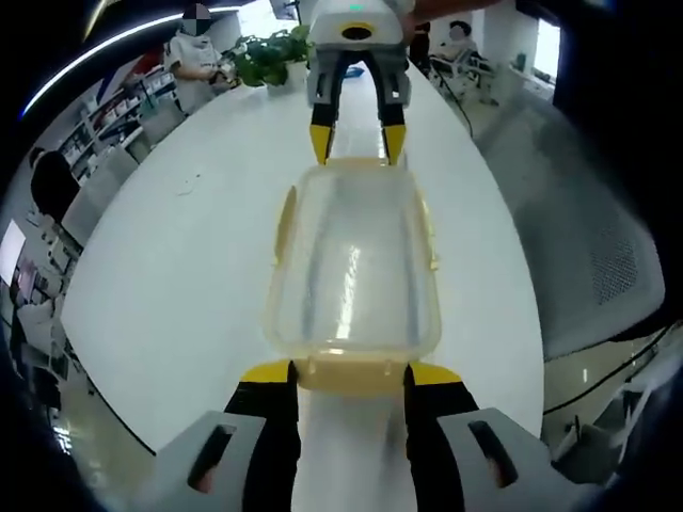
The real-world distance between the spot at (363, 117) and the spot at (279, 161) is approximately 23.1 cm.
From where the picture was taken, the spot at (345, 361) is about 10.9 cm away.
The distance from the spot at (345, 361) to the spot at (485, 312) is 17.3 cm.
From the camera's viewpoint, the closer of the spot at (489, 102) and the spot at (485, 312) is the spot at (485, 312).
